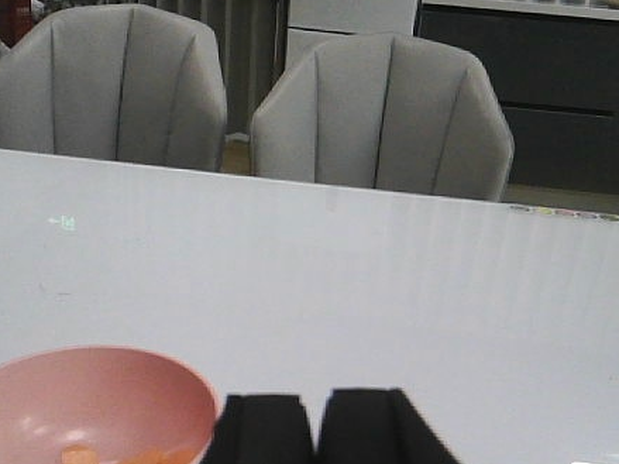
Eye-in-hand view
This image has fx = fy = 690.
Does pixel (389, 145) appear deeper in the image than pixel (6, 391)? Yes
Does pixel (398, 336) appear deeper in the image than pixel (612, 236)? No
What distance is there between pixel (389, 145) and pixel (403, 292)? Approximately 75.7 cm
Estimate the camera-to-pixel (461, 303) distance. Approximately 62.6 cm
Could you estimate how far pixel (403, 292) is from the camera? Approximately 63.8 cm
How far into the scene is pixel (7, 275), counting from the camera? Approximately 60.0 cm
